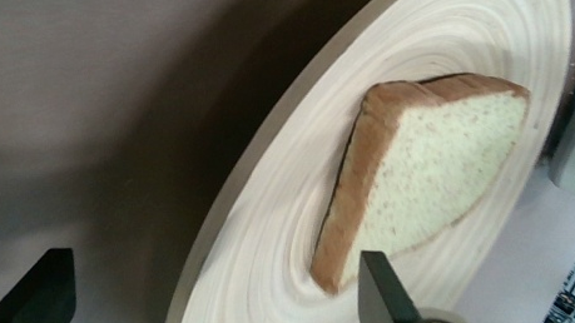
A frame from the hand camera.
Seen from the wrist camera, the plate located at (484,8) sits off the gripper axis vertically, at 10 cm up.
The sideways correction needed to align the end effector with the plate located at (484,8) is 12 cm right.
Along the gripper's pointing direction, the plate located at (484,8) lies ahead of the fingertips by 7 cm.
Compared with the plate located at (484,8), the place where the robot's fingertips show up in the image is lower.
